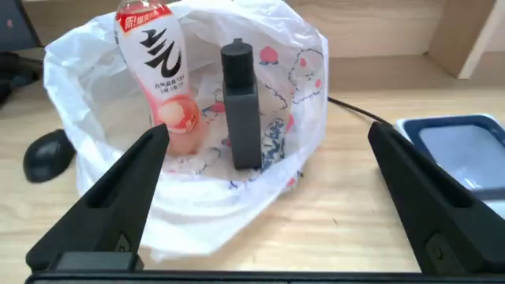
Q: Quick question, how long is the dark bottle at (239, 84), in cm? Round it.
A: About 15 cm.
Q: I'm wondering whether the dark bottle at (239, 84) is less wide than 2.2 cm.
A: No.
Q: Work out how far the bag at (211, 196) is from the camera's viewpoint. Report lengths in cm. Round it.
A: It's about 26 cm away.
